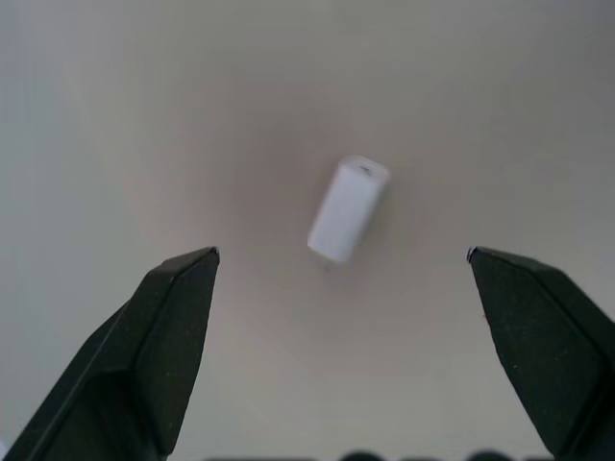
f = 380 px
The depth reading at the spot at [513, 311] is 3.3 in.
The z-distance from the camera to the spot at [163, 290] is 2.7 in.
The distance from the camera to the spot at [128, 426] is 2.4 in.
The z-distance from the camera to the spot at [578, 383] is 2.5 in.
